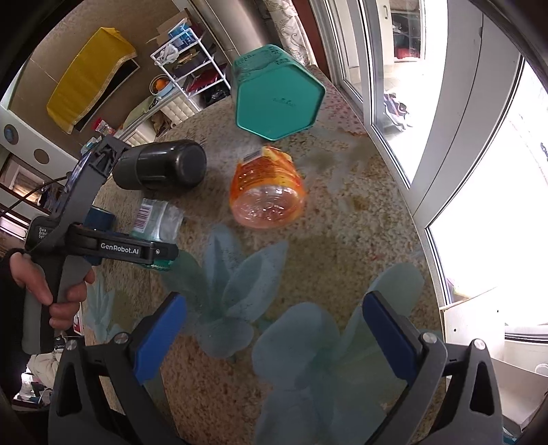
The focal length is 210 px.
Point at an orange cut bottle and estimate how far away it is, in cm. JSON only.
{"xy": [267, 188], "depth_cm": 16.1}
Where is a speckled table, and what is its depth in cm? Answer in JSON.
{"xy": [343, 240], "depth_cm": 18.9}
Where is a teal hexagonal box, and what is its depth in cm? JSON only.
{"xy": [277, 99], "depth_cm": 19.5}
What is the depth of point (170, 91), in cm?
125.7
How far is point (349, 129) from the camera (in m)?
0.224
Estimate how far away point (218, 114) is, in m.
0.322
